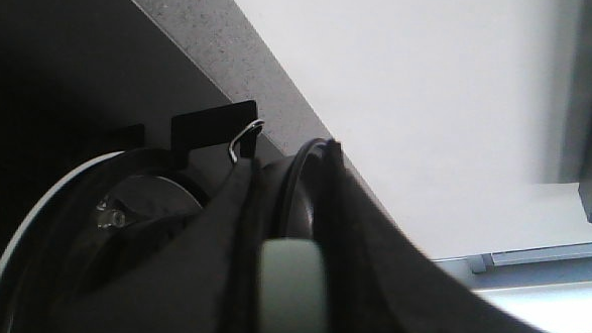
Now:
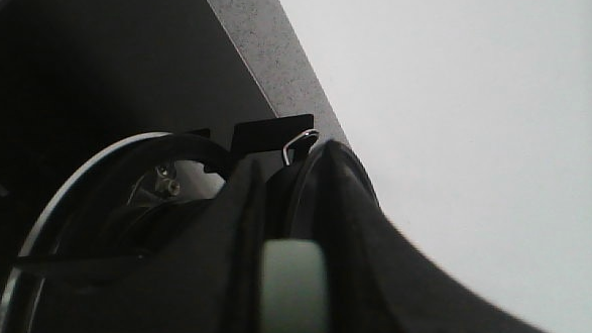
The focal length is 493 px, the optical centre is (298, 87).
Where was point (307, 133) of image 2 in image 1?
[253, 125]
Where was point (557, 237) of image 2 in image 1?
[484, 124]
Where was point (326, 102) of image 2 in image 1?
[258, 39]
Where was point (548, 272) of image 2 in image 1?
[476, 152]
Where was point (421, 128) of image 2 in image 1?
[356, 51]
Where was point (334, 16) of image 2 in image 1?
out of view
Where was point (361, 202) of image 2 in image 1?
on the gripper
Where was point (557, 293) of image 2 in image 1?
[483, 166]
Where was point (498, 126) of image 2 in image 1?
[431, 40]
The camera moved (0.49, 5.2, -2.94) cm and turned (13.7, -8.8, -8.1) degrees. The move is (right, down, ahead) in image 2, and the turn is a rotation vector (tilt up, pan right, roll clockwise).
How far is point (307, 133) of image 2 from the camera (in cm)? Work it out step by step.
Same point in image 1: (253, 125)
Lens distortion: small
Without the rotation = (253, 125) rotated by (-13.7, 8.8, 8.1) degrees = (315, 246)
Disparity in y = 246 - 133 = 113 px
Pixels from centre = 246 - 87 = 159 px
Depth = (focal length * move down - pixels from centre * move ahead) / disparity = (493 * 5.2 - 159 * (-2.94)) / 113 = (2563.6 - (-467.46)) / 113 = 3031.06 / 113 = 26.8 cm
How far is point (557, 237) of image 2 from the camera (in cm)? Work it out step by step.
Same point in image 1: (484, 124)
Lens distortion: small
Without the rotation = (484, 124) rotated by (-13.7, 8.8, 8.1) degrees = (573, 291)
Disparity in y = 291 - 237 = 54 px
Pixels from centre = 291 - 87 = 204 px
Depth = (focal length * move down - pixels from centre * move ahead) / disparity = (493 * 5.2 - 204 * (-2.94)) / 54 = (2563.6 - (-599.76)) / 54 = 3163.36 / 54 = 58.6 cm
